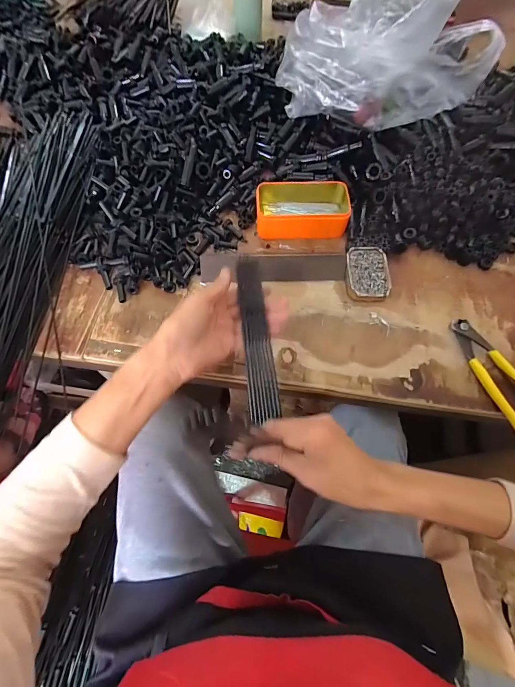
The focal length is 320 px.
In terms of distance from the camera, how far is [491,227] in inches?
20.03

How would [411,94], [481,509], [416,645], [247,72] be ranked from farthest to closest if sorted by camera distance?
[247,72]
[411,94]
[416,645]
[481,509]

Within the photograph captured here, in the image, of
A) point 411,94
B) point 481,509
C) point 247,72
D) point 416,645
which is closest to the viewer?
point 481,509

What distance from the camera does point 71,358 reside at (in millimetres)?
437

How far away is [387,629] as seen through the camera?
444 mm

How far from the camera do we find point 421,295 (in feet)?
1.590

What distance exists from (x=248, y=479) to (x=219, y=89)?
40.00 inches

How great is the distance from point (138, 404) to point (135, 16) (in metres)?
0.853

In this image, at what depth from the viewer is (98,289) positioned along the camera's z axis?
0.484 m

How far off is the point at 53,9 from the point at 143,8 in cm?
25.4

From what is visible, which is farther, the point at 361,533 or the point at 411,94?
the point at 411,94

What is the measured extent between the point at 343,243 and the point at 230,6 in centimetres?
60.6

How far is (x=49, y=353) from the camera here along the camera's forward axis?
1.441ft

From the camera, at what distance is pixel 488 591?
1.596ft

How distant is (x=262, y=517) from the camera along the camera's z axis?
3.232 ft

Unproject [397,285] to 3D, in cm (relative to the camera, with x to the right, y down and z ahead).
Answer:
(21.4, -8.8, 49.1)

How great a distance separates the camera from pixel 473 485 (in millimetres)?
285

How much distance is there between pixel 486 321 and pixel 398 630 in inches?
17.54

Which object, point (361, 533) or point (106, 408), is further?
point (361, 533)

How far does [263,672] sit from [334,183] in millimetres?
585

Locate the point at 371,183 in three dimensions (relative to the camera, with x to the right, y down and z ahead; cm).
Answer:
(18.6, -26.1, 52.6)

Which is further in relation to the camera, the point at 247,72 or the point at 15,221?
the point at 247,72

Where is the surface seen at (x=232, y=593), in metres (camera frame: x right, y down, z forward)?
(-0.032, 0.322, 0.414)
